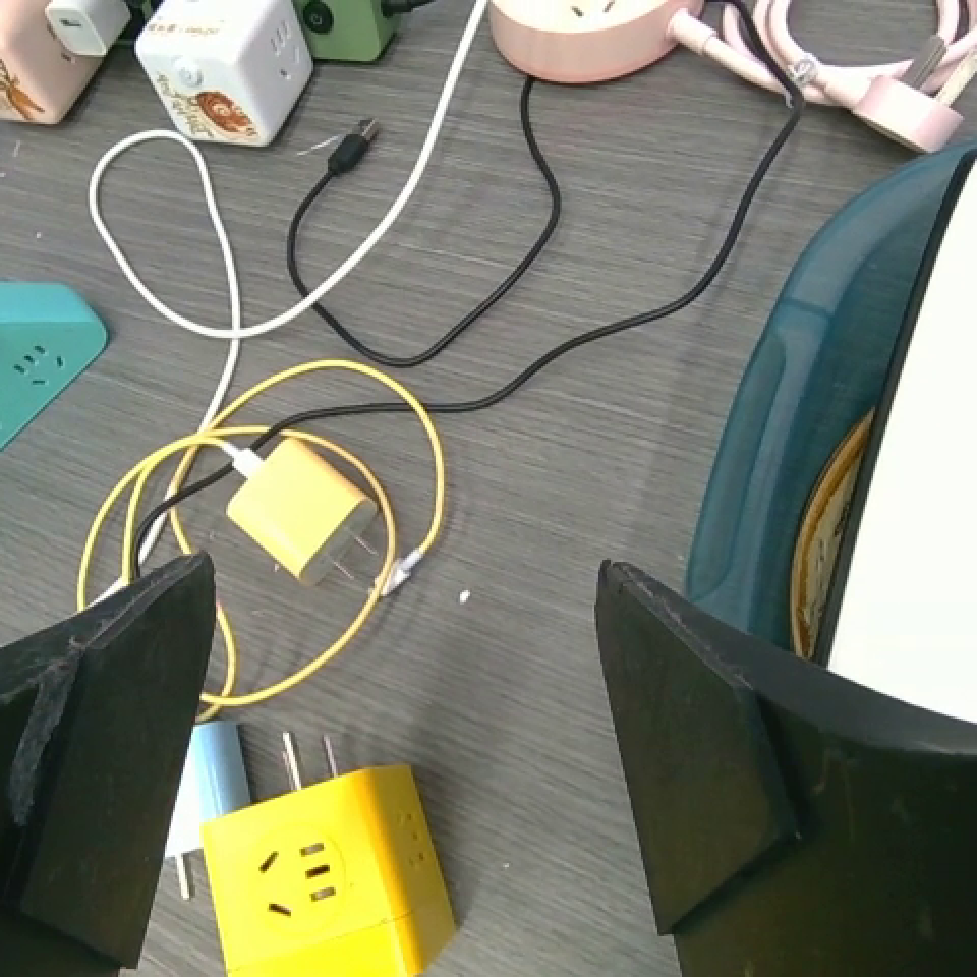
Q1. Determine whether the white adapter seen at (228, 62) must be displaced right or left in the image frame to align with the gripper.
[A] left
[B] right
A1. [B] right

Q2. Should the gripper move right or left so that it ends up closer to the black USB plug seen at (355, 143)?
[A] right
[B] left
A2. [B] left

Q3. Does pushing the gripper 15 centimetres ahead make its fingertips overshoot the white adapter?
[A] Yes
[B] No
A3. [B] No

